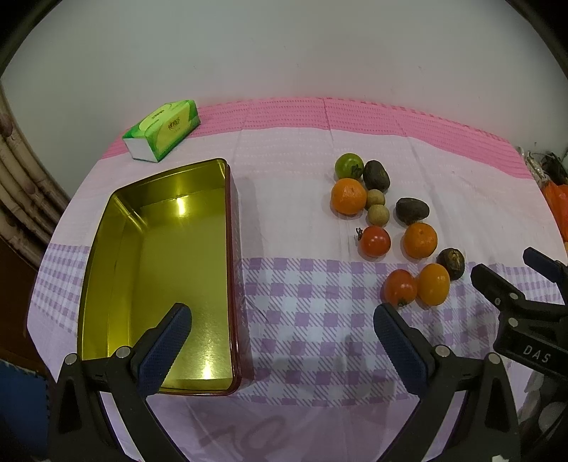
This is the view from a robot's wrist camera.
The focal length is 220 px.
Operator: For this image, determine the depth of pixel (381, 103). No need to be exact.
Robot: 16 in
Operator: Which is the far one, pixel (238, 92) or pixel (278, 60)?
Robot: pixel (238, 92)
Operator: How much more depth does pixel (295, 282) have than pixel (411, 379)? No need to be exact.
Robot: 6 in
Operator: Give me the depth of pixel (375, 109). No need to be exact.
Robot: 15 in
